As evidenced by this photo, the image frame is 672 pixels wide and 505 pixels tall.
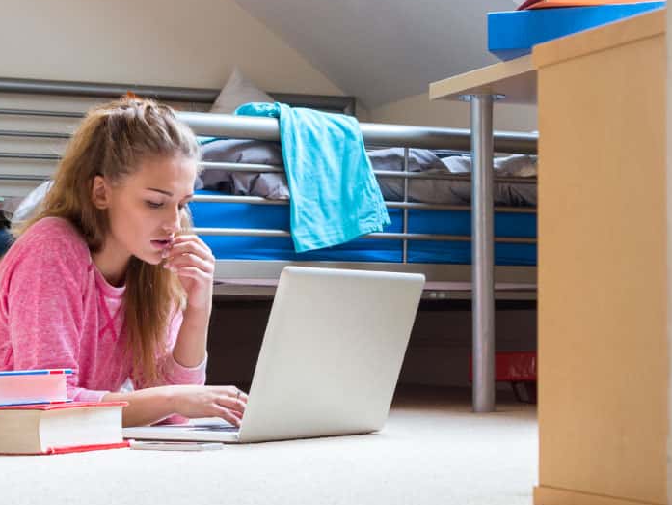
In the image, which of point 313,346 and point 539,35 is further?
point 539,35

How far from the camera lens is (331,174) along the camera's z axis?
2652 mm

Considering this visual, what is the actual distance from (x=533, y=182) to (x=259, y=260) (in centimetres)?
70

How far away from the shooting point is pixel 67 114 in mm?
4477

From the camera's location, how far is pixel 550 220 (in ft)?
3.46

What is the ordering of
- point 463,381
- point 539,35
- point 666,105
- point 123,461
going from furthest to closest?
point 463,381, point 539,35, point 123,461, point 666,105

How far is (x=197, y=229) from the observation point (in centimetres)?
254

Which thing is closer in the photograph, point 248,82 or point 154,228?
point 154,228

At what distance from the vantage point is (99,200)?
1.87m

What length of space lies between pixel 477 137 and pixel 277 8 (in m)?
2.21

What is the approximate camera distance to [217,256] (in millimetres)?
2592

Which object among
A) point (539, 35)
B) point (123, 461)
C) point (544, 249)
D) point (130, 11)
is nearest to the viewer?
point (544, 249)

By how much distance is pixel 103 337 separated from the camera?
6.16 feet

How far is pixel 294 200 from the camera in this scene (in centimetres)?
259

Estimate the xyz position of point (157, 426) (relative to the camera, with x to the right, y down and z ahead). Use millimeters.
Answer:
(-246, 240, 1743)

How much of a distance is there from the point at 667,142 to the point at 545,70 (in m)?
0.22

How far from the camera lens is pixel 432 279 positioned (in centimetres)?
280

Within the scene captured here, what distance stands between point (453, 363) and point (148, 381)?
1.75m

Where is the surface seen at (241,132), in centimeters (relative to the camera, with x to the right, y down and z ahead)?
(-20, -25, 263)

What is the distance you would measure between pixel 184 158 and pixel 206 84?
294cm

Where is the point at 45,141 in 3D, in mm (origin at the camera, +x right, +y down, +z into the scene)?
(-1024, -392, 4439)

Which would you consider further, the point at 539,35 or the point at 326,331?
the point at 539,35

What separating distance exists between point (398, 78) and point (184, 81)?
2.65 feet
